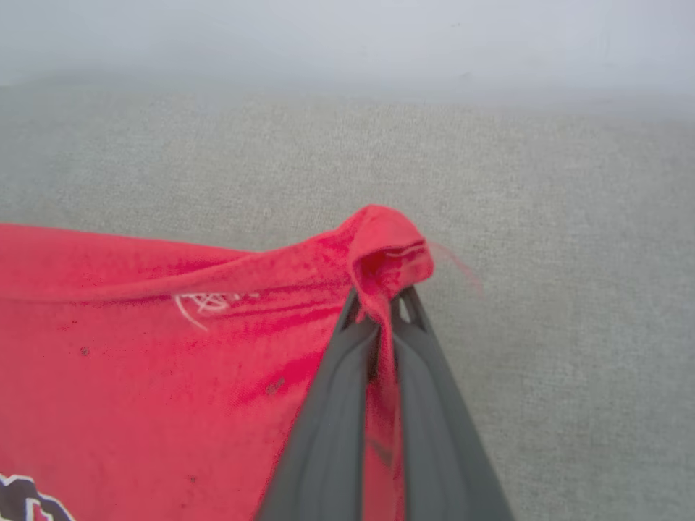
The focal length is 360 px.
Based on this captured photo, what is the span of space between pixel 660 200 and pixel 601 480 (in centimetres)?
19.3

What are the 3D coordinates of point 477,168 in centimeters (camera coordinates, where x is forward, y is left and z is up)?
(26.6, -10.1, 7.2)

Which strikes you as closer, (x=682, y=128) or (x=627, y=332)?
(x=627, y=332)

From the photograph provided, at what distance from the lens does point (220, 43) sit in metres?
0.464

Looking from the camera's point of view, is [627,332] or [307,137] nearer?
[627,332]

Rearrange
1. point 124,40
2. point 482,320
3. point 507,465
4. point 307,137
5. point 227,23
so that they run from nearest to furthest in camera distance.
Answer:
point 507,465
point 482,320
point 307,137
point 227,23
point 124,40

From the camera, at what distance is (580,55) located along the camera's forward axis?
1.168ft

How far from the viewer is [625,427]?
0.589 ft

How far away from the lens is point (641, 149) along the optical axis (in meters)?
0.253

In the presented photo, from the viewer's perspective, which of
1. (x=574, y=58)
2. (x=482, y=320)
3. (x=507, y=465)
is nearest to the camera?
(x=507, y=465)

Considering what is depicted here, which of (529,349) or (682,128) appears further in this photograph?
(682,128)

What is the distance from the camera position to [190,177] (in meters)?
0.308

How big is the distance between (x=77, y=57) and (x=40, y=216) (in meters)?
0.382

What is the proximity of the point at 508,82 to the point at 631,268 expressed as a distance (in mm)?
296

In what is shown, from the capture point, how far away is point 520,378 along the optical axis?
198 mm

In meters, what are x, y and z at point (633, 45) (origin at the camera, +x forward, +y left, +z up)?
(0.331, -0.298, 0.226)

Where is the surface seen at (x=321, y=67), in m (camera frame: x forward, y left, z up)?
(0.458, 0.034, 0.251)

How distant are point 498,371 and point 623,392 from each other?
0.234 ft

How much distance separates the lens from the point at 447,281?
9.00 inches

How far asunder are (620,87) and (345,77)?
33.2 cm

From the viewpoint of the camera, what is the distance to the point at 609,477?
17.3 cm

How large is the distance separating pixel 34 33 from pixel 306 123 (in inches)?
20.24

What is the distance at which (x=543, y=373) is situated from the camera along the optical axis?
0.197 metres
